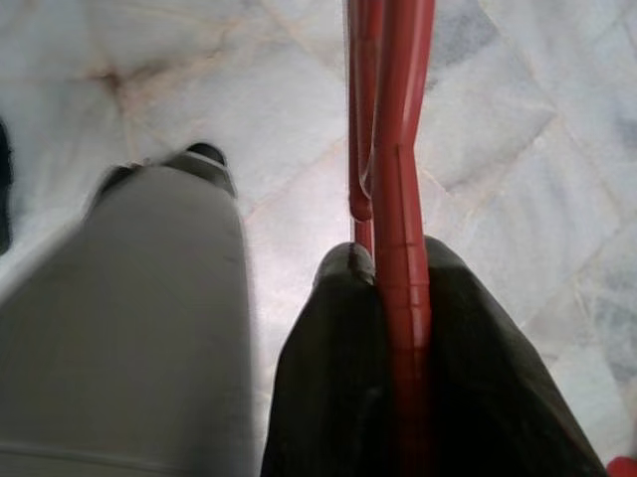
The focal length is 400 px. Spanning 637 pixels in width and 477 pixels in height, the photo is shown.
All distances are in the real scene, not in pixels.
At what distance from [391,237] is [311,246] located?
0.573 m

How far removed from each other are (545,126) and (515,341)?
2.514 ft

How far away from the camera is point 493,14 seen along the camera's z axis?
63.5cm

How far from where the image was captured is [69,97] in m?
0.525

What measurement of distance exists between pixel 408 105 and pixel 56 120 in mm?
603

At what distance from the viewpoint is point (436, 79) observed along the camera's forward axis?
63.3 centimetres

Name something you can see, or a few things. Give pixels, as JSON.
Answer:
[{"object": "red plastic hanger", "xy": [401, 120]}]

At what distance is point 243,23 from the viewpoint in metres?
0.557

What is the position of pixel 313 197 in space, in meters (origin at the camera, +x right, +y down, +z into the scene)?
(-0.010, -0.059, 0.621)

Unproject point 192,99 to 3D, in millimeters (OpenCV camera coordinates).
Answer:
(-177, -190, 560)

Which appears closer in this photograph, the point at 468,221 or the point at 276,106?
the point at 276,106

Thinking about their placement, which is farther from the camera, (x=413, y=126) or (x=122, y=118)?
(x=122, y=118)

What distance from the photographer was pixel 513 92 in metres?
0.669

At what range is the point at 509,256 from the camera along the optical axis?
0.727 m

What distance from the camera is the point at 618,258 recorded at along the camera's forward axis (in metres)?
0.795

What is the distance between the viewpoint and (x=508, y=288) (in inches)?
29.15

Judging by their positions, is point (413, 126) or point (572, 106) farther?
point (572, 106)

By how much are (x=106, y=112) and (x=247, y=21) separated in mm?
231
